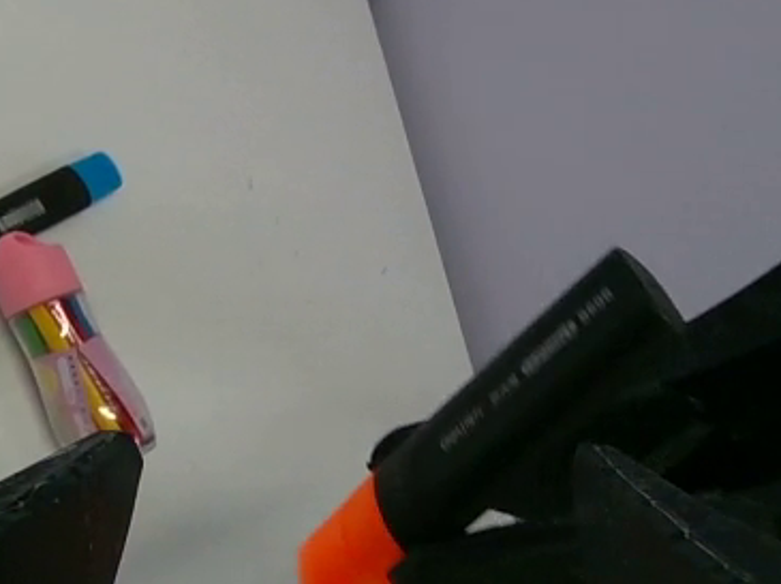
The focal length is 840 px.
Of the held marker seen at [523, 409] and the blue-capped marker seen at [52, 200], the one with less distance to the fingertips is the held marker.
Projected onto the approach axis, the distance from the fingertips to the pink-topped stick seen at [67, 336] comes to twenty centimetres.
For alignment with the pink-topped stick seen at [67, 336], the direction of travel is left.
